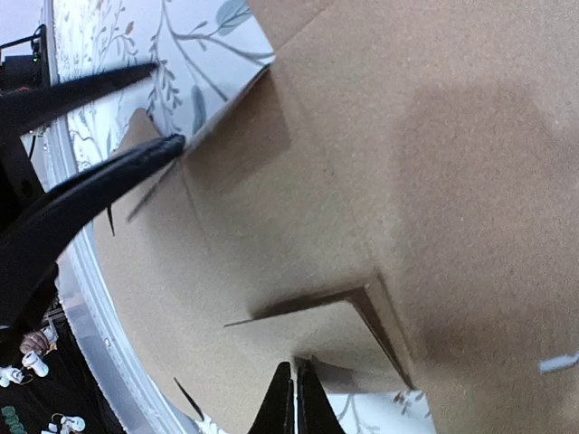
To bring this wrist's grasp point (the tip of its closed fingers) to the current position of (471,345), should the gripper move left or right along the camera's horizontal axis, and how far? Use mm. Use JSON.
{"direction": "right", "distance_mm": 45}

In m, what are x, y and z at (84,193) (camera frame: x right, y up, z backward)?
(-0.052, 0.006, -0.066)

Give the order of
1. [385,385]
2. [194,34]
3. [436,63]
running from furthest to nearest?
[194,34] → [385,385] → [436,63]

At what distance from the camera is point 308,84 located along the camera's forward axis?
80mm

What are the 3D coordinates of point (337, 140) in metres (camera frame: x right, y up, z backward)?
(0.012, 0.020, -0.078)

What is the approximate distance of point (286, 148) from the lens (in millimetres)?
89

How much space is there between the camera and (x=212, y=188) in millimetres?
113

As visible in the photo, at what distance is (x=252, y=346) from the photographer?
0.385ft

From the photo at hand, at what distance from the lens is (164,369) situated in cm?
19.3

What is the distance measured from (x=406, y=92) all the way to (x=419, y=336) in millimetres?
63

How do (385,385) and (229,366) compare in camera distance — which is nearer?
(385,385)

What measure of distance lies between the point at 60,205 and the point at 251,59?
7.1 centimetres

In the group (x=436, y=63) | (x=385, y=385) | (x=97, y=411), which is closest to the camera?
(x=436, y=63)

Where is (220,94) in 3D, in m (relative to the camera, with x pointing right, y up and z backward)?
(-0.025, 0.043, -0.101)

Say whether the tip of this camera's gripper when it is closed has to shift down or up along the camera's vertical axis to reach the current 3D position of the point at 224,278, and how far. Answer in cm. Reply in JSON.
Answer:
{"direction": "up", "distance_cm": 2.8}

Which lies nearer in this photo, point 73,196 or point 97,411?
point 73,196

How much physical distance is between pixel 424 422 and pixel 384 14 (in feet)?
0.388

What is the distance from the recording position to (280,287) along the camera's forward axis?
0.102 m

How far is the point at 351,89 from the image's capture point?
0.239ft

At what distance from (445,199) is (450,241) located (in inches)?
0.40

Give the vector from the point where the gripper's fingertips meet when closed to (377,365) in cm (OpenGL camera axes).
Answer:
(2.5, 0.8, 1.0)

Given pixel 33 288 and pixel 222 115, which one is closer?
pixel 33 288

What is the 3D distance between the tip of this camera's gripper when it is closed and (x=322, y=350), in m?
0.013

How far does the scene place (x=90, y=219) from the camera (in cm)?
6.8

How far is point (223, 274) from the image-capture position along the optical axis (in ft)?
0.391

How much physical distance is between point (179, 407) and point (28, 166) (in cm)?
20.2

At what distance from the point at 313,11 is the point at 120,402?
56.3cm
